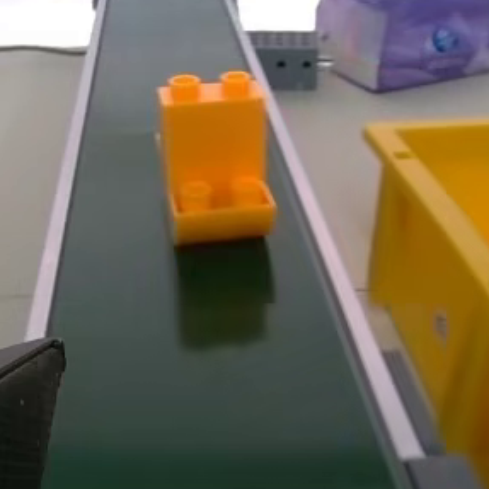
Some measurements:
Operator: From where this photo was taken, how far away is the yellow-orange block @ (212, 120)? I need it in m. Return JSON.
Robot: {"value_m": 0.195}
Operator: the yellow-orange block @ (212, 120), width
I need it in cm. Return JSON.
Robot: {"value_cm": 3.0}
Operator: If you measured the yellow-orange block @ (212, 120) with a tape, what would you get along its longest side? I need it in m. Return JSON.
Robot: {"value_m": 0.046}
